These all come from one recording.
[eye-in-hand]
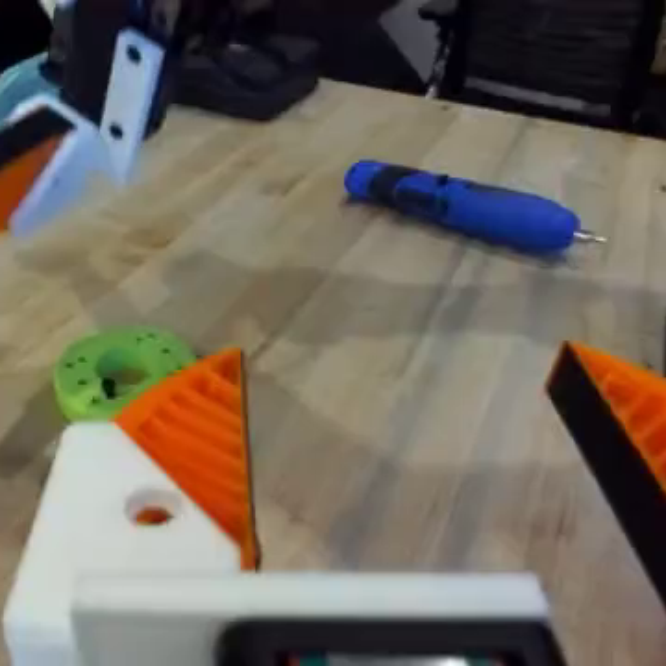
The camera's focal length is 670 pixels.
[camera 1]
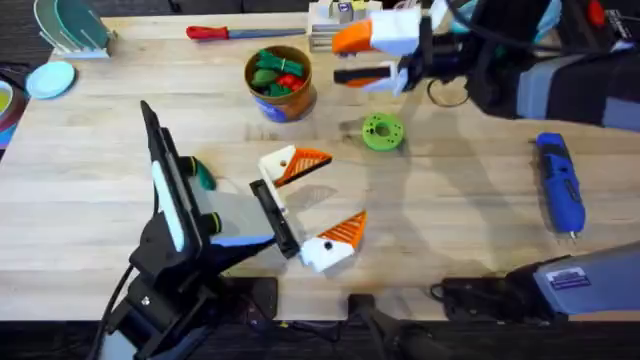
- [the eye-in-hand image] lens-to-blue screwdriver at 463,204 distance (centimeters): 57.7
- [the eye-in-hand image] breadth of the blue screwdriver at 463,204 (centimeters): 4.7
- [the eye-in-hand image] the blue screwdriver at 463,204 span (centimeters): 22.2
